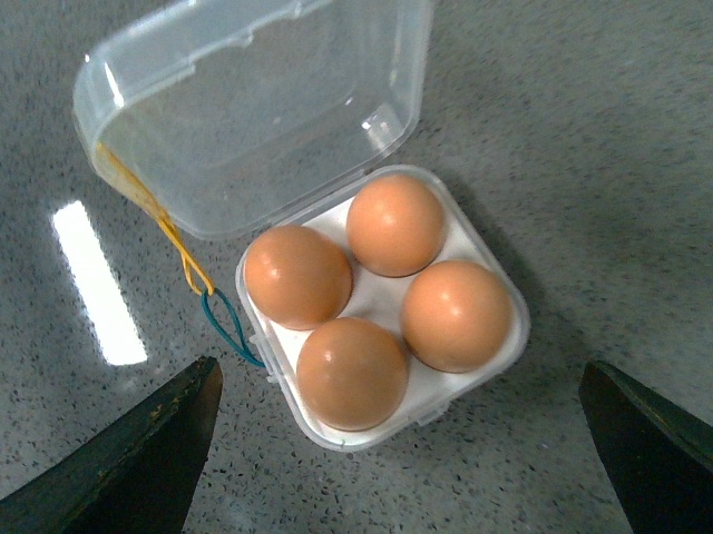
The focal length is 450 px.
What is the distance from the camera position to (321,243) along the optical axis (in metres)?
0.175

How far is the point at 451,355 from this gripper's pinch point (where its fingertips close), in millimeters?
60

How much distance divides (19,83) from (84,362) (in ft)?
0.681

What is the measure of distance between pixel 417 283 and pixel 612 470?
8.8 centimetres

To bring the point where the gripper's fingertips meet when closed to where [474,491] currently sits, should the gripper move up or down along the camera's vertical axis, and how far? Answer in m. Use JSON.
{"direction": "down", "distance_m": 0.068}

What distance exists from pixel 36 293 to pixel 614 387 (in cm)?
27.4

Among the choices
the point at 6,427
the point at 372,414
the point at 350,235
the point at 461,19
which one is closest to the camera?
the point at 372,414

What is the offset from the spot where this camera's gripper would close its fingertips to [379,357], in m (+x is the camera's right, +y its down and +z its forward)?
(0.000, 0.007, 0.052)

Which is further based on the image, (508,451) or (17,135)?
(17,135)

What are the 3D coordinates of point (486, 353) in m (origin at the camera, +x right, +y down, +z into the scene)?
(0.045, 0.028, 0.154)

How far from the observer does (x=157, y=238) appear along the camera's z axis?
0.796ft

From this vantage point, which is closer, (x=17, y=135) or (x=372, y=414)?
(x=372, y=414)

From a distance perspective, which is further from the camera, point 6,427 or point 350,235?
point 6,427

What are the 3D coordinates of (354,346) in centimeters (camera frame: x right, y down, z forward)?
(-0.1, 2.5, 15.2)

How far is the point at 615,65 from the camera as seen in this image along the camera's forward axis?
24.3 centimetres

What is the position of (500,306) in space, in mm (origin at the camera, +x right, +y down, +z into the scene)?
(49, 12, 152)

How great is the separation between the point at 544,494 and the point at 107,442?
0.559ft

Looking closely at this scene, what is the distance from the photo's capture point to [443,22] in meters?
0.270

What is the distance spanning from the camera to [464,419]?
7.59 inches

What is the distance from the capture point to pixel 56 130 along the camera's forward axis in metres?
0.278

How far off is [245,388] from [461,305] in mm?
115

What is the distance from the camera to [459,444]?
19.0cm

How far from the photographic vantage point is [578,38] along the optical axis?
25.2 cm

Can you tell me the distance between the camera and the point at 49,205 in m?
0.259

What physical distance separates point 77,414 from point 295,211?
14.6 centimetres

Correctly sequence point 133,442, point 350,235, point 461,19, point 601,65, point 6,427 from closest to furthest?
point 133,442 < point 350,235 < point 6,427 < point 601,65 < point 461,19

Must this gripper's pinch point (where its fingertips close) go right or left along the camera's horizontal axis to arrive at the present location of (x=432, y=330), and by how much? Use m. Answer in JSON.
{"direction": "right", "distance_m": 0.019}
